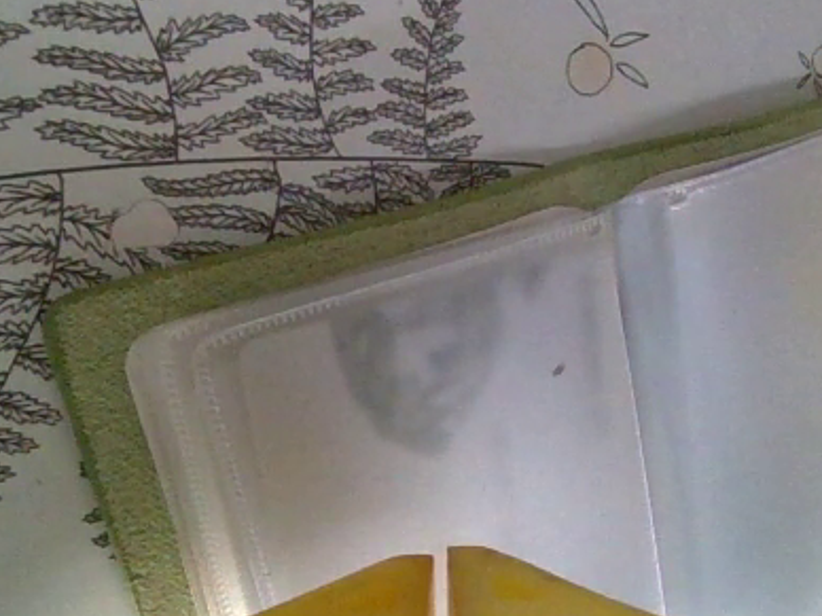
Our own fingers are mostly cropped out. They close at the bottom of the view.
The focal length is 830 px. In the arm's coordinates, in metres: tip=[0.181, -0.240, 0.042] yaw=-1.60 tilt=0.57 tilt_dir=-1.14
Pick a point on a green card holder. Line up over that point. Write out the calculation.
Green card holder: at (547, 354)
Spot straight below the gripper: (377, 528)
Error right in the image: about 0.025 m
Error up in the image: about 0.021 m
Image right, in the arm's axes = (cos(yaw), sin(yaw)) = (cos(-1.60), sin(-1.60)) = (-0.029, -1.000)
Image up, in the arm's axes = (-sin(yaw), cos(yaw)) = (1.000, -0.029)
Move = error right * image right + error up * image up = 0.025 * (-0.029, -1.000) + 0.021 * (1.000, -0.029) = (0.020, -0.026) m
Target = tip + move = (0.181, -0.240) + (0.020, -0.026) = (0.201, -0.266) m
Length of the move = sqrt(0.020^2 + (-0.026)^2) = 0.033 m
Lined up before moving (within 0.02 m)? 0.033 >= 0.02, so no
